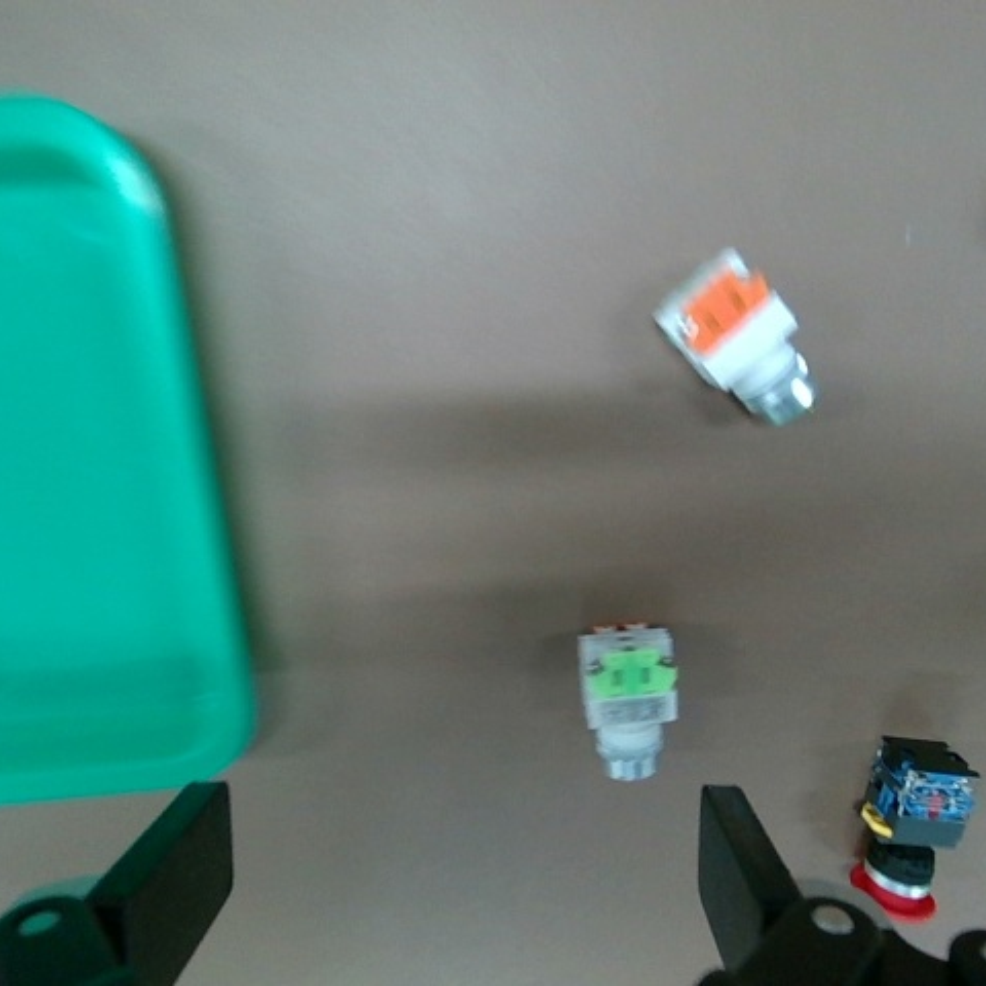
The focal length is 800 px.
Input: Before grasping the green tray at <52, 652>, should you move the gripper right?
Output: nope
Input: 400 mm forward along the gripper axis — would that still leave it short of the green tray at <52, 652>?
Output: nope
